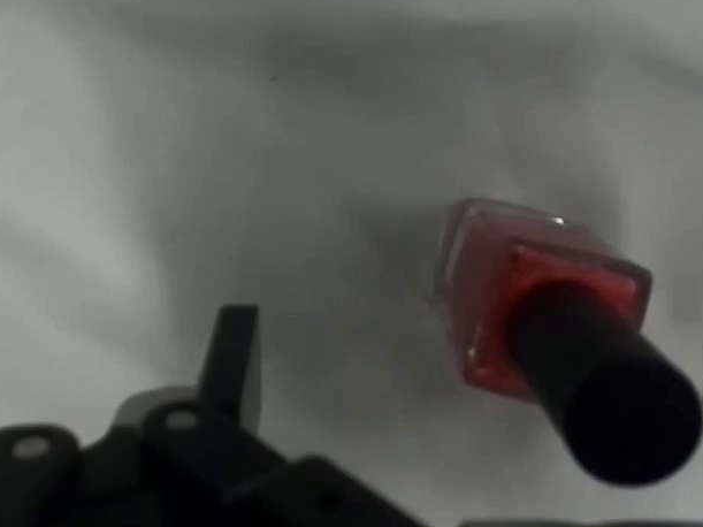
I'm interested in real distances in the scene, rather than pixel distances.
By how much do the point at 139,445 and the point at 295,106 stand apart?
0.279 feet

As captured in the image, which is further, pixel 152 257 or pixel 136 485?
pixel 152 257

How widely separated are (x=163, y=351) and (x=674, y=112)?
12.0 centimetres

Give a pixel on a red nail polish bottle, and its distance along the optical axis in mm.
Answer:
(491, 289), 146 mm

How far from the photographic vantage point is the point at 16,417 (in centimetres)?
19.1

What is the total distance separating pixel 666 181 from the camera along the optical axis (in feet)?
0.586

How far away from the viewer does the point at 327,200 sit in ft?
0.587

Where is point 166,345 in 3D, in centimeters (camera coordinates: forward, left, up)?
(18.7, 4.1, -1.8)

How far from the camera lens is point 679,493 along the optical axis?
19.7 centimetres

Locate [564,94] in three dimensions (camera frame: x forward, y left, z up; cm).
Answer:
(17.4, -4.4, 3.5)

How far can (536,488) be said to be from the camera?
19.7cm

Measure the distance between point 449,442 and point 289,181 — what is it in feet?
0.228

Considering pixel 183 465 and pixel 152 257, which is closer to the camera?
pixel 183 465

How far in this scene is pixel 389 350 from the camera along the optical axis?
18.8 cm

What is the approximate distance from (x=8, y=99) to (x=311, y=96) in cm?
6.3

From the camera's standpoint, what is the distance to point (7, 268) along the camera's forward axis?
0.182 meters

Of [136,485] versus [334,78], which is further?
[334,78]

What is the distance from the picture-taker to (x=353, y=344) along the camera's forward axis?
0.615ft
